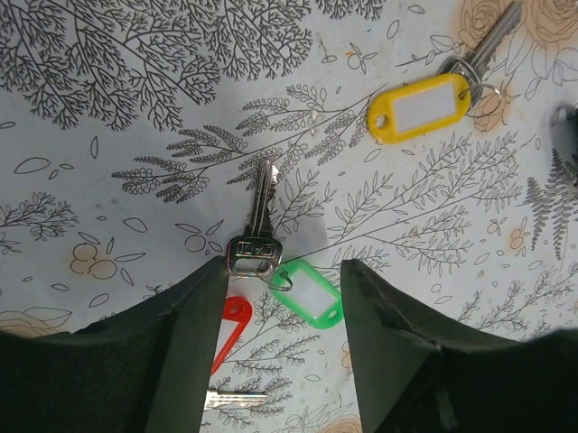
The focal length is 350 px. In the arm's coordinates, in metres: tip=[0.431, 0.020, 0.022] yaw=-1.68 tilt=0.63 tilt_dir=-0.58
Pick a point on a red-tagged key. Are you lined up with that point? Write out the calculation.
Red-tagged key: at (230, 325)
Going straight down, the gripper lands at: (277, 257)
Offset right in the image ≈ -0.023 m
Offset up in the image ≈ -0.033 m
Image right, in the arm's axes = (cos(yaw), sin(yaw)) = (cos(-1.68), sin(-1.68)) = (-0.109, -0.994)
Image up, in the arm's axes = (-sin(yaw), cos(yaw)) = (0.994, -0.109)
Move = offset right × image right + offset up × image up = -0.023 × (-0.109, -0.994) + (-0.033) × (0.994, -0.109) = (-0.030, 0.026) m
New position = tip + move = (0.431, 0.020) + (-0.030, 0.026) = (0.401, 0.046) m
Distance to move = √((-0.030)² + 0.026²) = 0.040 m
Lined up (within 0.02 m)? 0.040 ≥ 0.02, so no
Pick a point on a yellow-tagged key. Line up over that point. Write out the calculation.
Yellow-tagged key: at (418, 106)
Going straight down, the gripper lands at: (277, 257)
Offset right in the image ≈ 0.061 m
Offset up in the image ≈ 0.065 m
Image right, in the arm's axes = (cos(yaw), sin(yaw)) = (cos(-1.68), sin(-1.68)) = (-0.109, -0.994)
Image up, in the arm's axes = (-sin(yaw), cos(yaw)) = (0.994, -0.109)
Move = offset right × image right + offset up × image up = 0.061 × (-0.109, -0.994) + 0.065 × (0.994, -0.109) = (0.058, -0.068) m
New position = tip + move = (0.431, 0.020) + (0.058, -0.068) = (0.489, -0.048) m
Distance to move = √(0.058² + (-0.068)²) = 0.089 m
Lined up before the move (within 0.02 m)? 0.089 ≥ 0.02, so no
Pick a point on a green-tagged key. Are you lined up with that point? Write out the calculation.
Green-tagged key: at (262, 216)
Going straight down, the gripper lands at: (277, 257)
Offset right in the image ≈ -0.007 m
Offset up in the image ≈ 0.020 m
Image right, in the arm's axes = (cos(yaw), sin(yaw)) = (cos(-1.68), sin(-1.68)) = (-0.109, -0.994)
Image up, in the arm's axes = (-sin(yaw), cos(yaw)) = (0.994, -0.109)
Move = offset right × image right + offset up × image up = -0.007 × (-0.109, -0.994) + 0.020 × (0.994, -0.109) = (0.021, 0.005) m
New position = tip + move = (0.431, 0.020) + (0.021, 0.005) = (0.452, 0.025) m
Distance to move = √(0.021² + 0.005²) = 0.022 m
Lined up (within 0.02 m)? 0.022 ≥ 0.02, so no
